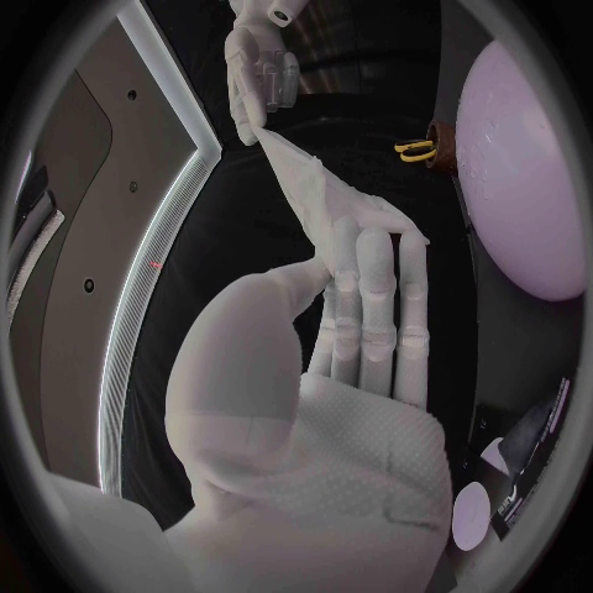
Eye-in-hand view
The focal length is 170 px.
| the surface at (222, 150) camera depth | 126.3 cm |
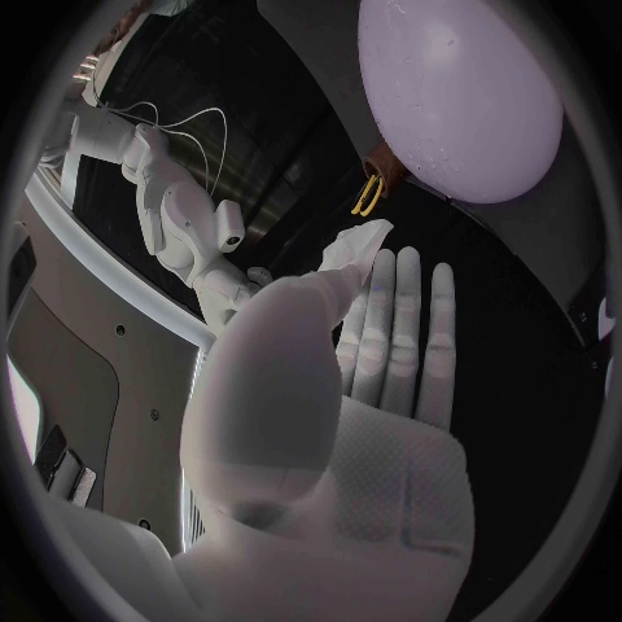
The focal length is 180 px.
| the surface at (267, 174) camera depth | 98.4 cm |
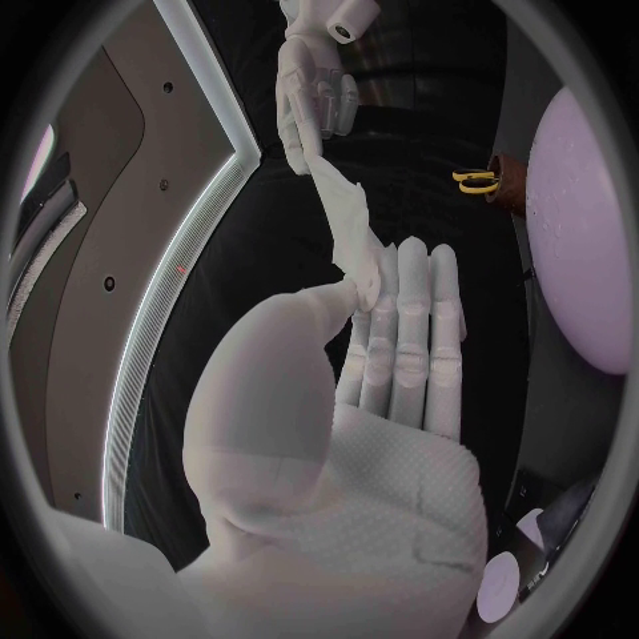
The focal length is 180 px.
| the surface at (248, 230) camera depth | 101.6 cm |
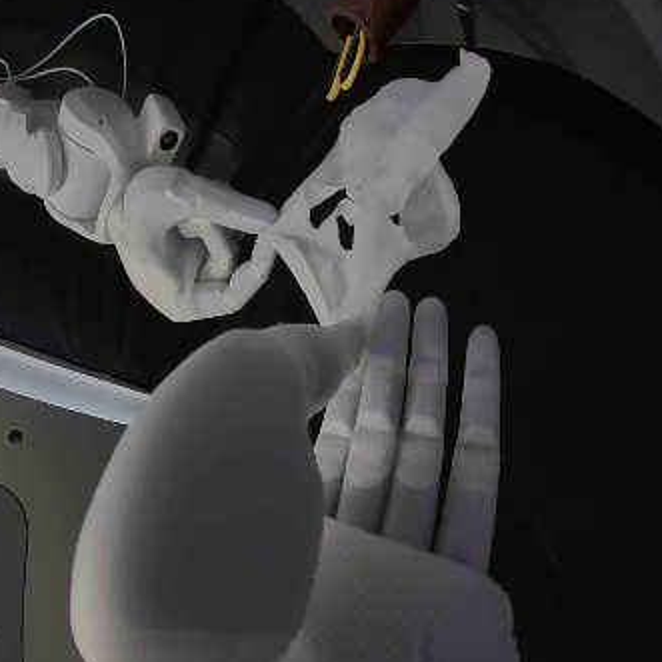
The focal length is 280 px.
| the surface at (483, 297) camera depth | 51.5 cm |
